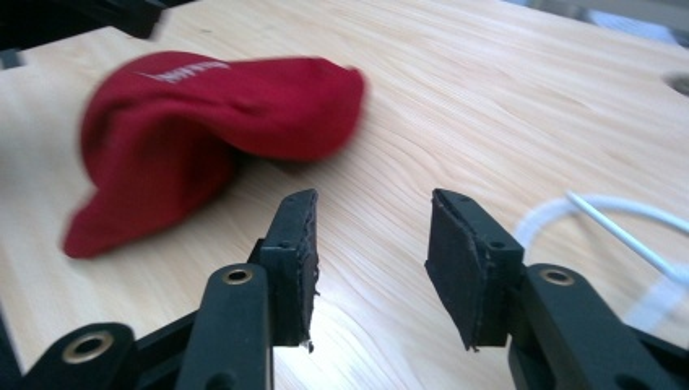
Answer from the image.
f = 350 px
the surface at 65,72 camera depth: 35.4 cm.
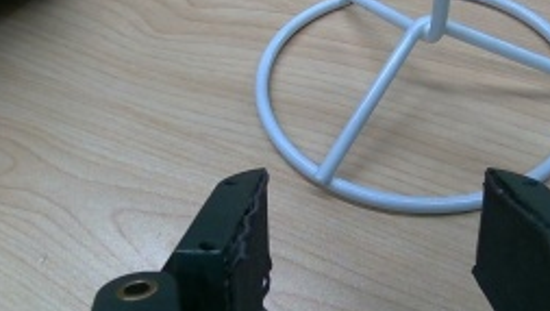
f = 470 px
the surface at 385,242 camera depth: 14.9 cm.
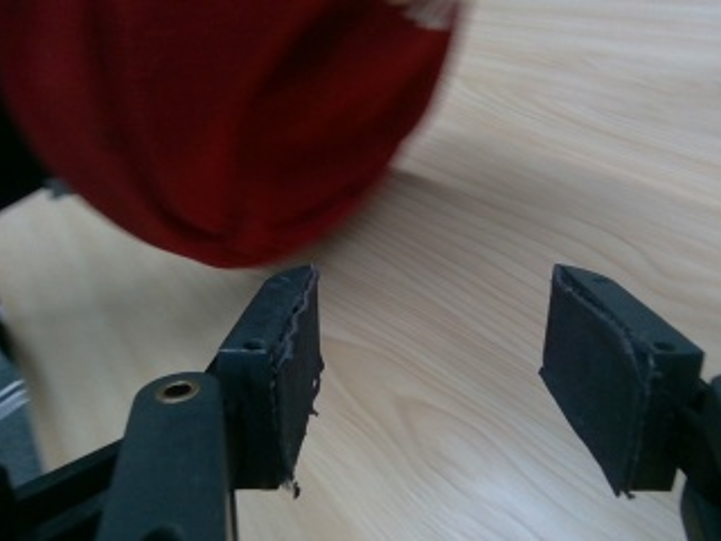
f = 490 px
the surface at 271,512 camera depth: 18.0 cm.
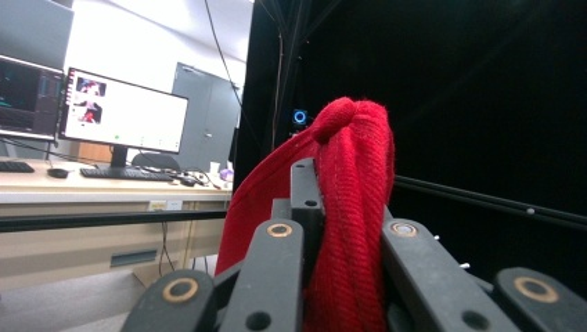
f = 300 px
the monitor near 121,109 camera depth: 161.3 cm.
